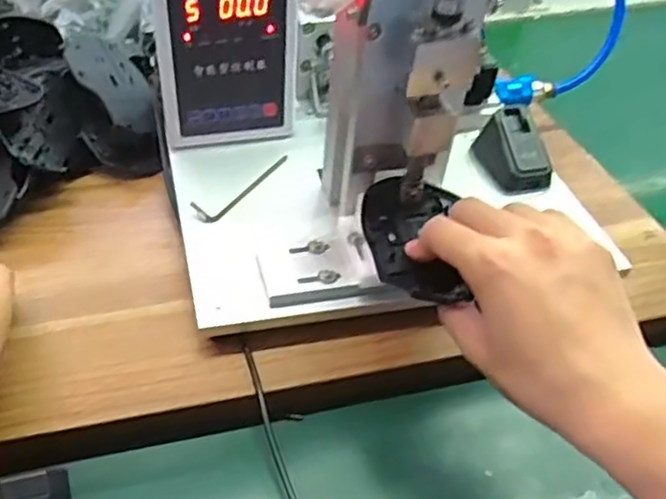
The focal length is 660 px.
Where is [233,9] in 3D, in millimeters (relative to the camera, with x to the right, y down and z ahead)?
(-75, -176, 505)

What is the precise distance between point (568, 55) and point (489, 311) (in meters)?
0.695

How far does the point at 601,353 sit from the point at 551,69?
28.07 inches

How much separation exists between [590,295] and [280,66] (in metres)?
0.316

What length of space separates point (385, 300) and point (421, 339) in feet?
0.113

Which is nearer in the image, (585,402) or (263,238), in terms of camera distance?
(585,402)

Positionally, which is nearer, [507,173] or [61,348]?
[61,348]

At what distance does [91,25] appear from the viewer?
73.1 centimetres

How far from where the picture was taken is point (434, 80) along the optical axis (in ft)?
1.280

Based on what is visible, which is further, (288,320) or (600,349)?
(288,320)

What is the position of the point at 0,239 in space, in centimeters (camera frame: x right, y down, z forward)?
(-26.5, -0.9, 50.0)

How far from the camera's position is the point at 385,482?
419 mm

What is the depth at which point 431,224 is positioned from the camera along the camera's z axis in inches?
14.84

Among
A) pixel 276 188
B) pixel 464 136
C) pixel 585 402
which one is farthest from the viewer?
pixel 464 136

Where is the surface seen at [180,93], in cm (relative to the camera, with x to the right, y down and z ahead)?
(-12.3, -12.5, 53.4)

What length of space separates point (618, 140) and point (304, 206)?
1.075 meters

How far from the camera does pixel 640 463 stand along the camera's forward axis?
308 mm

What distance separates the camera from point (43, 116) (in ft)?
1.808

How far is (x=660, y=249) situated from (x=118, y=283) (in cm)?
40.5

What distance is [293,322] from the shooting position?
0.446m

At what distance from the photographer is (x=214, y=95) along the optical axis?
1.793ft

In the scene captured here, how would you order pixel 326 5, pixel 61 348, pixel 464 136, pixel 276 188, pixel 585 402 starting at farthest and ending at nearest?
1. pixel 464 136
2. pixel 276 188
3. pixel 61 348
4. pixel 326 5
5. pixel 585 402

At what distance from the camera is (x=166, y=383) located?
0.411m
